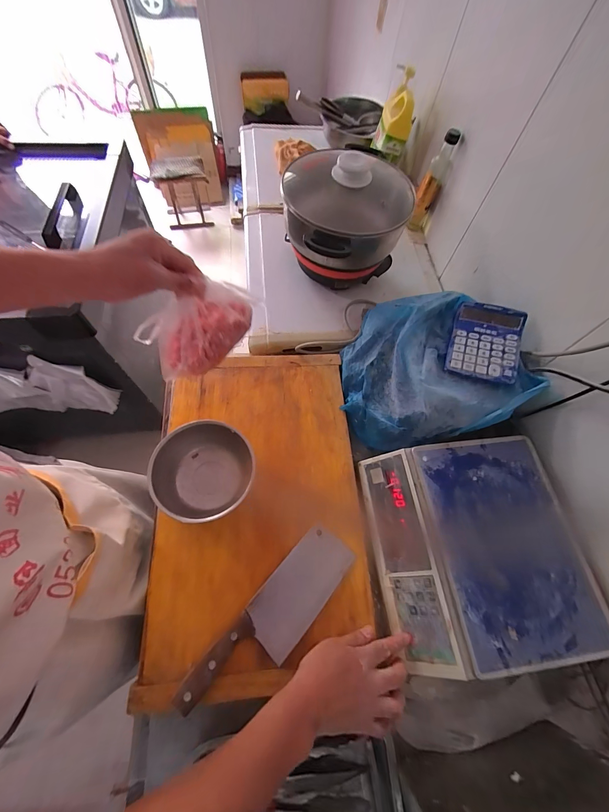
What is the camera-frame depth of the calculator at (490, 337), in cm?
56.1
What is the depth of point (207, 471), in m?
0.49
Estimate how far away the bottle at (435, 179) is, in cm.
83.9
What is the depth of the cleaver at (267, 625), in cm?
46.1
